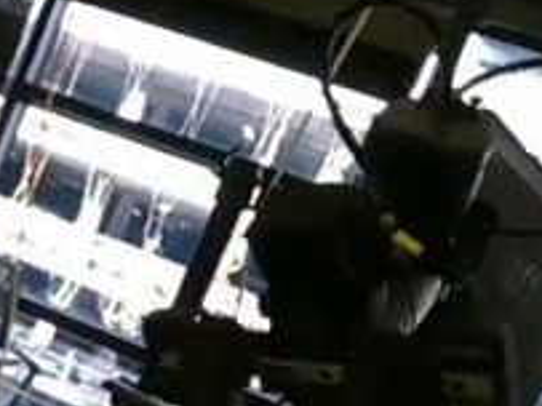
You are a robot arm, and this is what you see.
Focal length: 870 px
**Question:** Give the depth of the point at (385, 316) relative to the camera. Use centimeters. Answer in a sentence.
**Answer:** The camera's distance to the point at (385, 316) comes out to 44 centimetres.

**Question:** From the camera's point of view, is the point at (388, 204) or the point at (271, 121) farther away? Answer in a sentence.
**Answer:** Given the point at (271, 121) and the point at (388, 204), the farther one from the lens is the point at (271, 121).

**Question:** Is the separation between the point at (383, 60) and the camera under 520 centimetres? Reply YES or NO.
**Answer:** YES

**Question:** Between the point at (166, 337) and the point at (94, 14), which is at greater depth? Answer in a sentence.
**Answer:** From the camera's viewpoint, the farther of the point at (166, 337) and the point at (94, 14) is the point at (94, 14).

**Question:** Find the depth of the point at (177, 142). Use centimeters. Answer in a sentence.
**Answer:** The z-distance from the camera to the point at (177, 142) is 362 centimetres.

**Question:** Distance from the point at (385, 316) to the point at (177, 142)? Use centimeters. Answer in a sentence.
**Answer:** Between the point at (177, 142) and the point at (385, 316), the distance is 322 centimetres.

